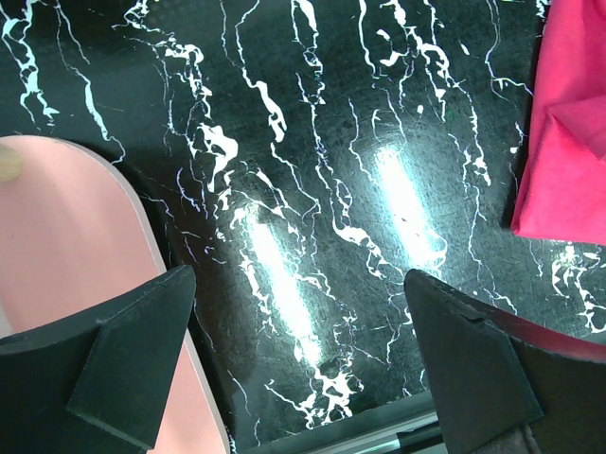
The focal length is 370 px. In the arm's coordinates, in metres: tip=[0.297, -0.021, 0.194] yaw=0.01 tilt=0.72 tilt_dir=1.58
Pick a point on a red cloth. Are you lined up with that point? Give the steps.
Red cloth: at (561, 205)
Spot straight below the gripper: (300, 221)
Gap right in the image: about 0.219 m
Gap up in the image: about 0.019 m
Image right, in the arm's axes = (cos(yaw), sin(yaw)) = (cos(0.01), sin(0.01)) = (1.000, 0.010)
Image up, in the arm's axes = (-sin(yaw), cos(yaw)) = (-0.010, 1.000)
Move = gap right * image right + gap up * image up = 0.219 * (1.000, 0.010) + 0.019 * (-0.010, 1.000) = (0.219, 0.021) m
Goal = tip + move = (0.297, -0.021) + (0.219, 0.021) = (0.516, 0.000) m
Distance to move = sqrt(0.219^2 + 0.021^2) = 0.220 m
Lined up (within 0.02 m)? 0.220 >= 0.02, so no
